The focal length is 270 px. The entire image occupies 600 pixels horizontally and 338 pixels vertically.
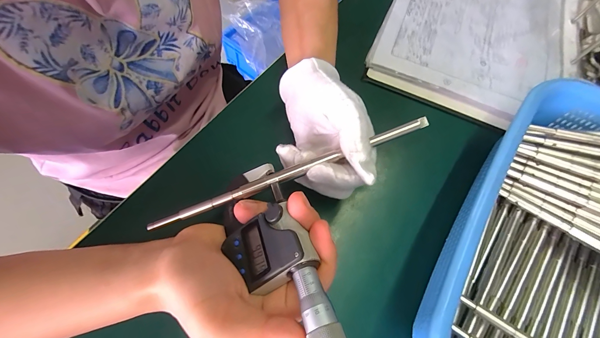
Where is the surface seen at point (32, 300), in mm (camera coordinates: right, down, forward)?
(-157, 77, 158)

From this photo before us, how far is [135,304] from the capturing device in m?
0.151

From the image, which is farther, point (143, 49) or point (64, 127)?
point (143, 49)

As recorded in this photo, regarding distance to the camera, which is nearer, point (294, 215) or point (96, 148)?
point (294, 215)

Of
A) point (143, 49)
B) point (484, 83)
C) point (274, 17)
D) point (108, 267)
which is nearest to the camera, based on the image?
point (108, 267)

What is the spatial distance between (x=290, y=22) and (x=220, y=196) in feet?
0.655

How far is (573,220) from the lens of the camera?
220 millimetres

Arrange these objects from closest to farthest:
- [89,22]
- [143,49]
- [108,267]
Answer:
1. [108,267]
2. [89,22]
3. [143,49]

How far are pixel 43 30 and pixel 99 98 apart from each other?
57mm

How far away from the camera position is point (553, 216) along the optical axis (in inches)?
8.75

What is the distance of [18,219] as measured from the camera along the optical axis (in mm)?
716

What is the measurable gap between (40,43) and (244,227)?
175 millimetres

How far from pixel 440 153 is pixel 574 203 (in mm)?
109

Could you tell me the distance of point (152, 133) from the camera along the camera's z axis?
31.9 centimetres

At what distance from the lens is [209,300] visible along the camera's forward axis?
0.136 meters

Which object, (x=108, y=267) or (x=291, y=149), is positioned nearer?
(x=108, y=267)

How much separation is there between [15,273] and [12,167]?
846 millimetres

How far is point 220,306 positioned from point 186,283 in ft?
0.068

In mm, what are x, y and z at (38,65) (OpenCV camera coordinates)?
(-170, -67, 176)

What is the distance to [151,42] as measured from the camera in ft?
0.778

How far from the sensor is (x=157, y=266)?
0.502 ft

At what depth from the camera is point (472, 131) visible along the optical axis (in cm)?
29.1

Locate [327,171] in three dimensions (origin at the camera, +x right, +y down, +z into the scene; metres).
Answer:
(0.019, 0.002, 0.185)
